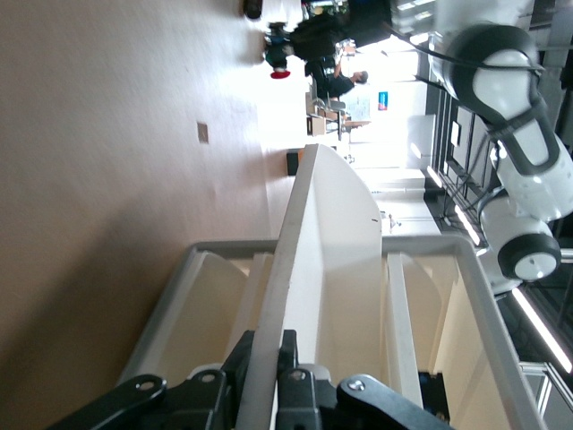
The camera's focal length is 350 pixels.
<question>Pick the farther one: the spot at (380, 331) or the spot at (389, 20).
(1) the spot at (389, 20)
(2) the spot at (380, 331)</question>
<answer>1</answer>
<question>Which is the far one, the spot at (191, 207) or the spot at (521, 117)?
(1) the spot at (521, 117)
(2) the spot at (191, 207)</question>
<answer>1</answer>
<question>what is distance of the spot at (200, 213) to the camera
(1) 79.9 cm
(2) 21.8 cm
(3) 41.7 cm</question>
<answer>3</answer>
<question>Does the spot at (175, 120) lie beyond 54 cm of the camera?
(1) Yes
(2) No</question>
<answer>2</answer>
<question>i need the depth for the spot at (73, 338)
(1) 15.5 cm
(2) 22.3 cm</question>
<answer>2</answer>
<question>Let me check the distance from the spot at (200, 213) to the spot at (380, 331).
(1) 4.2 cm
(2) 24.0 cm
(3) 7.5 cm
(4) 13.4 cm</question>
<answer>2</answer>
